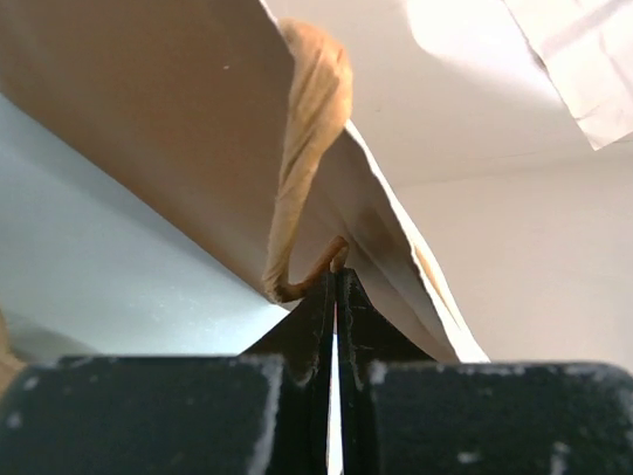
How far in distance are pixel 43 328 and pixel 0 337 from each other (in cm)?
4.4

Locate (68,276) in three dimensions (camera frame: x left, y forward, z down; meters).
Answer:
(0.143, 0.270, 0.022)

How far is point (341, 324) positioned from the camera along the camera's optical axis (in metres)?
0.10

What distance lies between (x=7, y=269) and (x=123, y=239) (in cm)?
6.0

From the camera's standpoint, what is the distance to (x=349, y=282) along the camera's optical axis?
127 millimetres

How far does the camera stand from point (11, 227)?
0.26m

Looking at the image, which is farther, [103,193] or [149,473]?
[103,193]

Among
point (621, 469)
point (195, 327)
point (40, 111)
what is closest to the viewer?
point (621, 469)

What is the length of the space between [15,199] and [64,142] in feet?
0.14

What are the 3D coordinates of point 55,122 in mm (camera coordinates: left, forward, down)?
(140, 249, -62)

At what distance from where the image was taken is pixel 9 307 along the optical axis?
0.26 metres

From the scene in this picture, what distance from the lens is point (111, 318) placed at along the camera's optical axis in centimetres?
28.2

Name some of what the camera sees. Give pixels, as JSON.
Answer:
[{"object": "twisted paper handle", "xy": [302, 163]}]

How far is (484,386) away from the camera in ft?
0.11

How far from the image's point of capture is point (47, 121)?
0.25m

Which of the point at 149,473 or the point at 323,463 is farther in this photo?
the point at 323,463

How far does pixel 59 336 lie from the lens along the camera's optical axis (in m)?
0.27

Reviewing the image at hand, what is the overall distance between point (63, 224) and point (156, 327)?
0.269 feet
